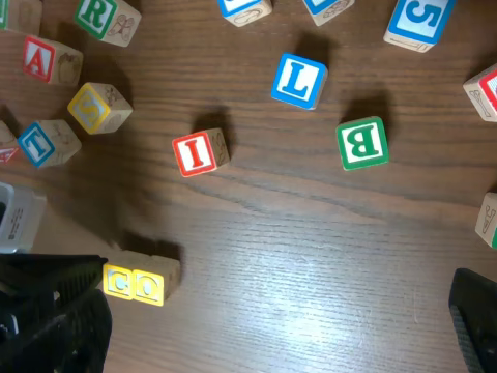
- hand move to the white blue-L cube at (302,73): Right by 1 inch, up by 2 inches, forward by 6 inches.
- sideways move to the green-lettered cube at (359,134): Right by 2 inches.
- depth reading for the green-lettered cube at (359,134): 9 inches.
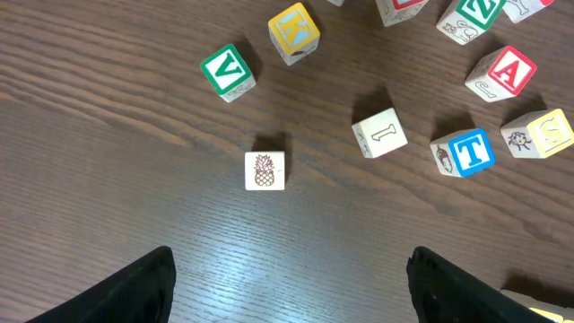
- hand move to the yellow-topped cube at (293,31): Right by 0 inches, up by 3 inches, forward by 7 inches.
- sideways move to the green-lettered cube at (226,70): Left by 2 inches.
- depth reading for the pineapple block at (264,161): 9 inches.
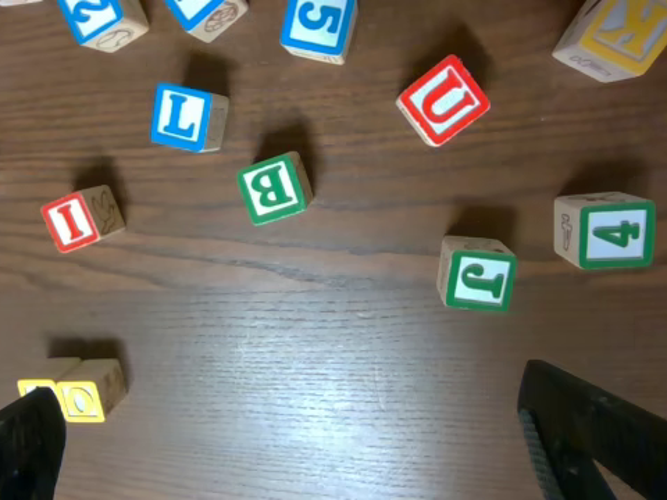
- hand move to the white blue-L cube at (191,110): Left by 2 inches, up by 2 inches, forward by 6 inches.
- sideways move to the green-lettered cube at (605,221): Right by 6 inches.
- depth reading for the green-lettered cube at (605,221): 8 inches.
